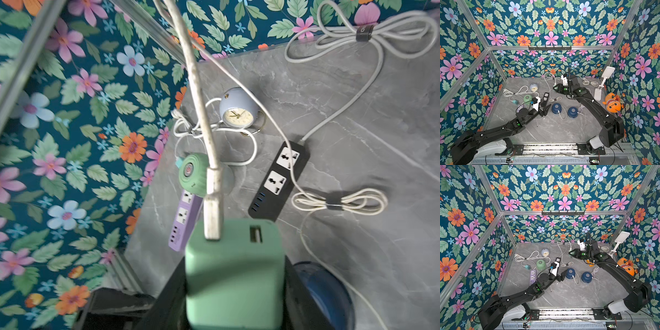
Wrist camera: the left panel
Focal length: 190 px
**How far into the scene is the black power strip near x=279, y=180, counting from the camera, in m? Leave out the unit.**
0.343

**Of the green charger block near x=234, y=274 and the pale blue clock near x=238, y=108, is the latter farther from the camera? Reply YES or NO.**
YES

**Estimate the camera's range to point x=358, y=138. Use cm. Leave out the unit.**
30.2

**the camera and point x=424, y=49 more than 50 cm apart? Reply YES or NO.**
NO

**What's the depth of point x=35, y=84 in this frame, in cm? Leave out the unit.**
49.2

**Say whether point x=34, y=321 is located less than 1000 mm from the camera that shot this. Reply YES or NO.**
YES

